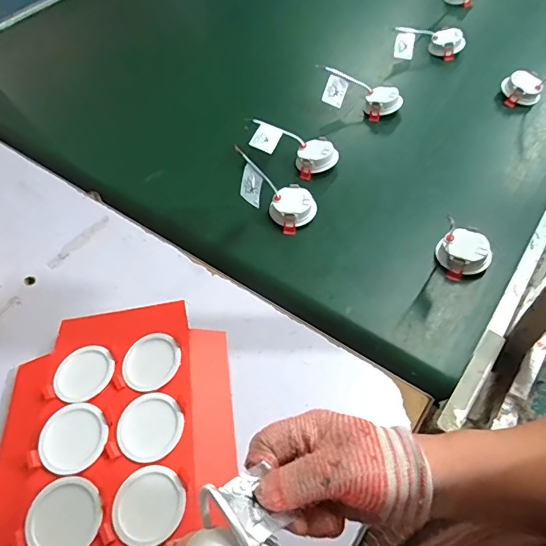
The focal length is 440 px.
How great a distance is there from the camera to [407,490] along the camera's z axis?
0.272 m

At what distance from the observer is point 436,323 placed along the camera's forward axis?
1.888 feet

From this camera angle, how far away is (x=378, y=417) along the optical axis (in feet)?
1.697

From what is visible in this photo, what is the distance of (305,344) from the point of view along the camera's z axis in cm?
57.0

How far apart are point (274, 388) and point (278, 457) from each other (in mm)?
241

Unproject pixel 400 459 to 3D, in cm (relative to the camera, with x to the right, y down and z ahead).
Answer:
(8.0, 11.8, 27.9)

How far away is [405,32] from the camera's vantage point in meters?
0.919

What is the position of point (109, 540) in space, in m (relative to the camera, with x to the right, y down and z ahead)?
(-0.156, 0.256, 0.426)

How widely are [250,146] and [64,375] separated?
0.454m

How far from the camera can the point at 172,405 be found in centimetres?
49.8

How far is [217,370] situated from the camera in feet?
1.756

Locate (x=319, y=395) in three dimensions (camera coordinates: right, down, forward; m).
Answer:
(0.057, 0.147, 0.532)

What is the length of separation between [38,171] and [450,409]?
0.776 meters

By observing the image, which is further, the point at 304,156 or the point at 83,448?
the point at 304,156

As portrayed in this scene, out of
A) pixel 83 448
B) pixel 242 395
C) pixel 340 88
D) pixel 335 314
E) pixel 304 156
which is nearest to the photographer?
pixel 83 448

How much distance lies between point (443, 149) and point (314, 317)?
0.426 metres

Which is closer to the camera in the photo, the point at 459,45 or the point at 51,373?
the point at 51,373

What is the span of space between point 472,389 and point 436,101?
60.1 cm

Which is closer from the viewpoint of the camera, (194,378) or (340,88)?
(194,378)

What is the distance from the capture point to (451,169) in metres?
0.781

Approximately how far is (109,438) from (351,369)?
28.9 centimetres

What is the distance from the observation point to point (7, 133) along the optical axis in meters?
0.893

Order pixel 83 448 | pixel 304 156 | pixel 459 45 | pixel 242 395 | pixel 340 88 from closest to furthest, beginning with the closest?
1. pixel 83 448
2. pixel 242 395
3. pixel 304 156
4. pixel 340 88
5. pixel 459 45
